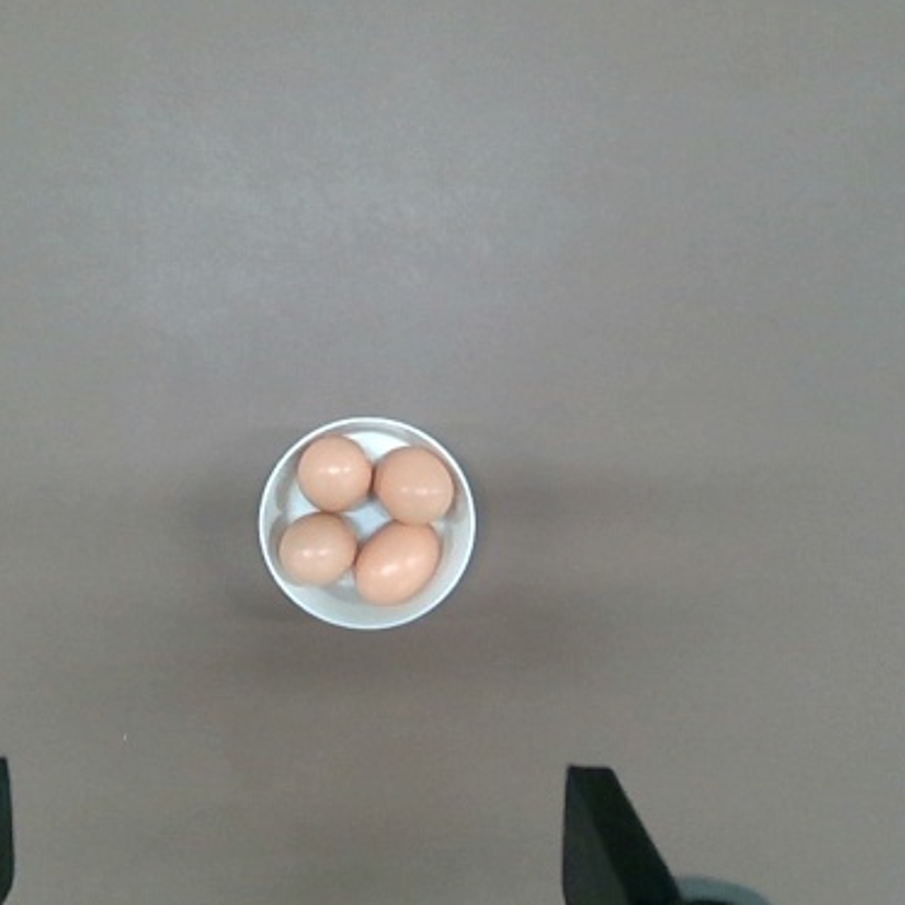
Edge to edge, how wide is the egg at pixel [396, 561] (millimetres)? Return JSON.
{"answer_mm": 54}
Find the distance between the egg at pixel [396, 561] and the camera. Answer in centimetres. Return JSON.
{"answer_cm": 51.9}
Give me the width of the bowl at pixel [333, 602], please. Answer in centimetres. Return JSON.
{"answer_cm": 12.0}
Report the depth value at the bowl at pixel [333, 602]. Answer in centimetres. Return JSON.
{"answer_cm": 53.3}
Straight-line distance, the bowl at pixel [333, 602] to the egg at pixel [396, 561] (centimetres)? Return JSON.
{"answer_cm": 4.6}
